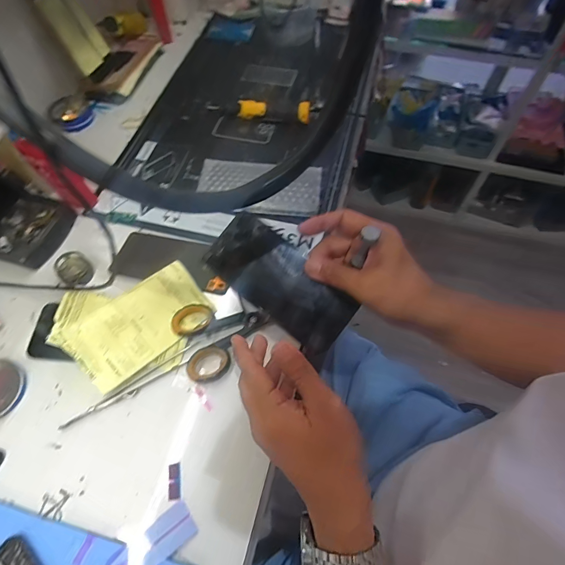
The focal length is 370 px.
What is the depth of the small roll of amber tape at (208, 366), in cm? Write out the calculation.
Edge pixels: (186, 364), (230, 364)
Actual span ≈ 4.7 cm
Apparent span = 230 − 186 = 44 px
Depth = focal length × actual span ÷ apparent span = 370 × 4.7 ÷ 44 = 39.5 cm
